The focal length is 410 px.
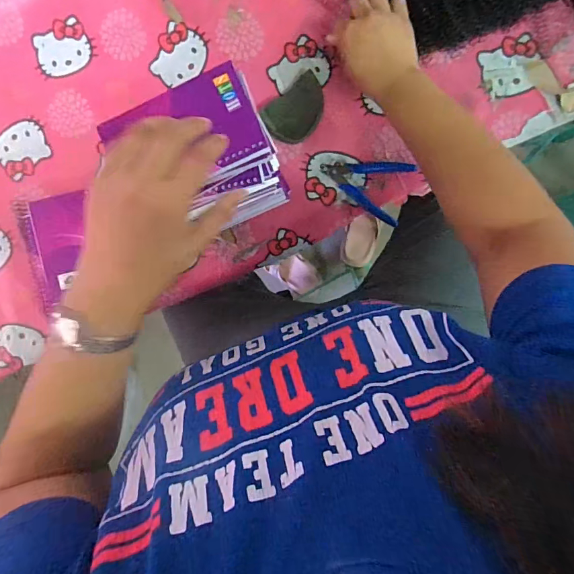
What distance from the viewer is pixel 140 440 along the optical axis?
0.307 metres

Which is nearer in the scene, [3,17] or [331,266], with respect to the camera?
[3,17]

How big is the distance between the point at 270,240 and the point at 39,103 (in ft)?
1.235

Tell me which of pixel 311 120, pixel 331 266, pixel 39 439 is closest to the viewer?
pixel 39 439

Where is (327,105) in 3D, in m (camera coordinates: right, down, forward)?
(0.055, -0.245, 0.555)

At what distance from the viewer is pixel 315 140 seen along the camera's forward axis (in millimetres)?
560

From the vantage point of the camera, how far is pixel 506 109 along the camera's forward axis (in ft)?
1.759

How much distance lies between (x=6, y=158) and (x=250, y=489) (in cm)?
59.2

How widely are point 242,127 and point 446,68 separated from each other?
1.110 ft

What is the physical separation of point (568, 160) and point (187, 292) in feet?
4.670

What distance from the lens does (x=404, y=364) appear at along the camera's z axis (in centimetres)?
27.4

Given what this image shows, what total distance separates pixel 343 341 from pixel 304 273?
0.957m

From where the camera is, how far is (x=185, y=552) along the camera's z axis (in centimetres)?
21.8

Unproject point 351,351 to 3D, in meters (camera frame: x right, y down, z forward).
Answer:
(0.045, 0.046, 0.290)

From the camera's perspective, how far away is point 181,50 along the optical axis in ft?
1.831

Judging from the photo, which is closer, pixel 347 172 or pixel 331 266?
pixel 347 172

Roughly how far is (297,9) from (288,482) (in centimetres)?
57.0

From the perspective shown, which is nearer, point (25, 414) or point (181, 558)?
point (181, 558)

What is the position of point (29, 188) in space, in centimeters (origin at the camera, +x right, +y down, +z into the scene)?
(-36.7, -14.0, 58.5)

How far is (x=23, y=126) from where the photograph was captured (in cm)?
57.8

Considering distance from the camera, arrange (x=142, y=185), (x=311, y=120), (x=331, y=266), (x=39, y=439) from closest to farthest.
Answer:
1. (x=142, y=185)
2. (x=39, y=439)
3. (x=311, y=120)
4. (x=331, y=266)

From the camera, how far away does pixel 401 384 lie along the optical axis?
262 millimetres

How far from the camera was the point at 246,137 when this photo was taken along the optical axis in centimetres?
35.4
